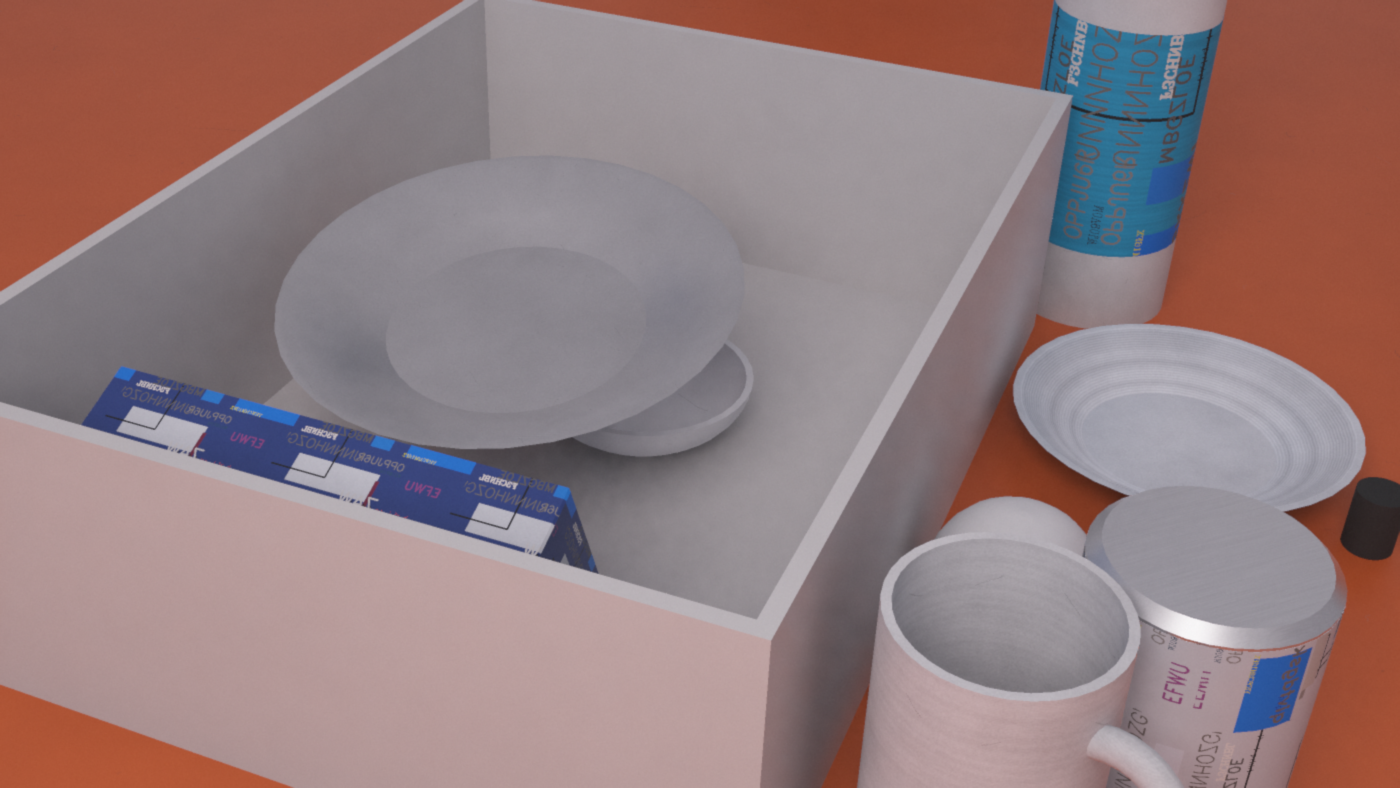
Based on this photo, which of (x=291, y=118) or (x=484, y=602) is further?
(x=291, y=118)

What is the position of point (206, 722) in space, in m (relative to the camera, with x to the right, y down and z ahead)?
(-0.161, 0.107, 0.535)

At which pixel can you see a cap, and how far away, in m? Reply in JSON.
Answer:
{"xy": [1373, 519], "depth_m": 0.645}

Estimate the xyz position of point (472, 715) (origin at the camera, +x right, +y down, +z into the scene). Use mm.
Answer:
(-67, 94, 483)

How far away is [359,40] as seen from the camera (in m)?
1.09

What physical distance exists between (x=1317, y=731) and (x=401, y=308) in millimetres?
380

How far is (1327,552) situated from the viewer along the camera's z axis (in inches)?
18.83

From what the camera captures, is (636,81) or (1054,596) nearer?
(1054,596)

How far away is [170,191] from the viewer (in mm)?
626

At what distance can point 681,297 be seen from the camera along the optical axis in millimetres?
653

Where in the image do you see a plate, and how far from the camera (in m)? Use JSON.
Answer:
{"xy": [509, 302], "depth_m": 0.665}

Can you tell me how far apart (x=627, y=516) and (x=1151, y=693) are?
0.25 metres

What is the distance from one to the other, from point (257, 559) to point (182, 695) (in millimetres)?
78

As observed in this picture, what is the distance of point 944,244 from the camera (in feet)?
2.60

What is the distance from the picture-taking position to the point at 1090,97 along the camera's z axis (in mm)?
744

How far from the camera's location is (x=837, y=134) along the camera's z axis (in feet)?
2.57

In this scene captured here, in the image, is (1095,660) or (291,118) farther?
(291,118)

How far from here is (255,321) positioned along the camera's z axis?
696mm

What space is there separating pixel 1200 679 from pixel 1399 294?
46.4 cm
